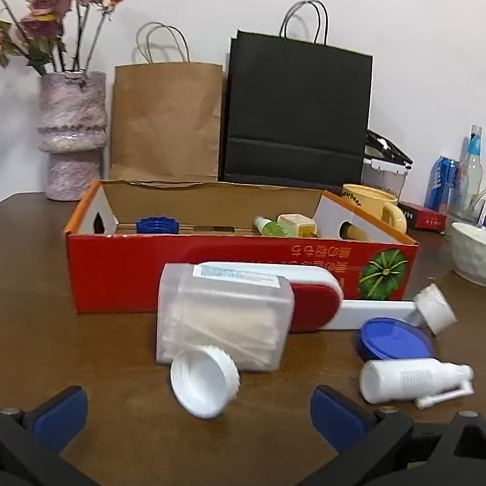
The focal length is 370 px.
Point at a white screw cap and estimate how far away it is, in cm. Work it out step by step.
Position in the image: (205, 382)
Edge pixels: (177, 355), (229, 403)
Size in the image = √((229 − 177)² + (403 − 355)²) = 71 px
Real size ≈ 4.2 cm
Depth = focal length × real size / size in the image = 370 × 4.2 / 71 = 21.9 cm
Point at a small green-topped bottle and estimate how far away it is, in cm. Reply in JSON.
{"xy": [269, 226], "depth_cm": 46.2}
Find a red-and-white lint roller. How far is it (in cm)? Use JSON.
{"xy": [331, 305], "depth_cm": 28.0}
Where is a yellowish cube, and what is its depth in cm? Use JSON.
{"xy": [296, 225], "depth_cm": 47.2}
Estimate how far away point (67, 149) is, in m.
0.57
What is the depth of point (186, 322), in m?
0.23
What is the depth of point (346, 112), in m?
0.56
